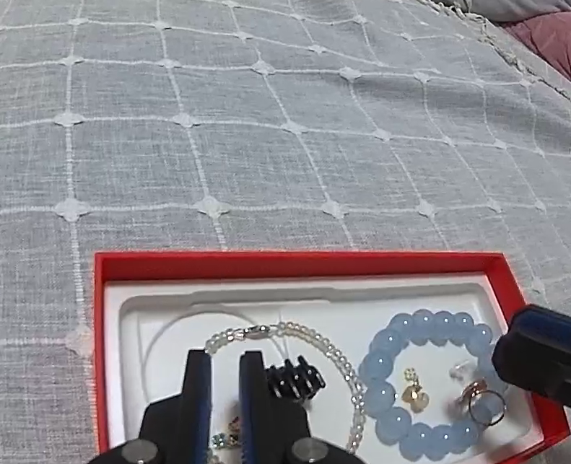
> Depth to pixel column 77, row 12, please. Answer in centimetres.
The camera is 32.0 centimetres from pixel column 77, row 12.
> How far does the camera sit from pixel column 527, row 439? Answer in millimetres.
About 154 millimetres.
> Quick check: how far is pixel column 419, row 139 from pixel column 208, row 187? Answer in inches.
Close to 7.3 inches.
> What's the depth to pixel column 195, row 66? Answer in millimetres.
About 308 millimetres from the camera.
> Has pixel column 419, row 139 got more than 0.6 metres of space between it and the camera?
No
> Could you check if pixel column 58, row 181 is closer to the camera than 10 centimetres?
No
